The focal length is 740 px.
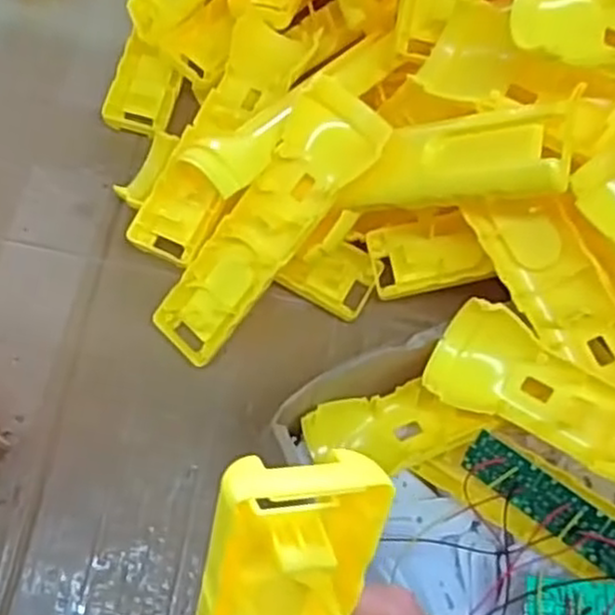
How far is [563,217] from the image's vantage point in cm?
38.1

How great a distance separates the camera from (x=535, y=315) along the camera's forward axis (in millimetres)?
391

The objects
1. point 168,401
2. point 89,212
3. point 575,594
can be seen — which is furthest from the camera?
point 89,212

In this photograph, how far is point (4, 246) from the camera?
0.447 meters

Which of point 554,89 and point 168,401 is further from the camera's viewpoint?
point 168,401

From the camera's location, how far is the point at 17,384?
0.413m

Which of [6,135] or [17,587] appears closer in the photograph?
[17,587]

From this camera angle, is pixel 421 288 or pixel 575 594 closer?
pixel 575 594

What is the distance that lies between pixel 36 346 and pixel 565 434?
0.293m

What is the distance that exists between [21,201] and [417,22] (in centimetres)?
25.7

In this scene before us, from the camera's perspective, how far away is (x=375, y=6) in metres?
0.446

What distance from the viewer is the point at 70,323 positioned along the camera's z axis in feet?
1.421

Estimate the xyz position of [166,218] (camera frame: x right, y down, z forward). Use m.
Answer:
(-0.081, -0.050, 0.420)

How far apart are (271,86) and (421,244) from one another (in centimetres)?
13.0

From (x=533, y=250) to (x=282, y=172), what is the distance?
0.135 meters

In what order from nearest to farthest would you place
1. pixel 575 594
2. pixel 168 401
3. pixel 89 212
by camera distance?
pixel 575 594 → pixel 168 401 → pixel 89 212

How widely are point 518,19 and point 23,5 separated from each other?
0.344m

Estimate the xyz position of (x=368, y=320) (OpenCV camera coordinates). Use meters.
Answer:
(0.036, 0.008, 0.448)

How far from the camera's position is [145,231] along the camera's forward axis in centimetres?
42.6

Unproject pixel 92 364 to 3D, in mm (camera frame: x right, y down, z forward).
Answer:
(-126, 33, 424)

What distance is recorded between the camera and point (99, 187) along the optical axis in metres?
0.467

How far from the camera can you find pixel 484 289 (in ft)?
1.391

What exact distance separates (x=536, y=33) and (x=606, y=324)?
0.141 meters
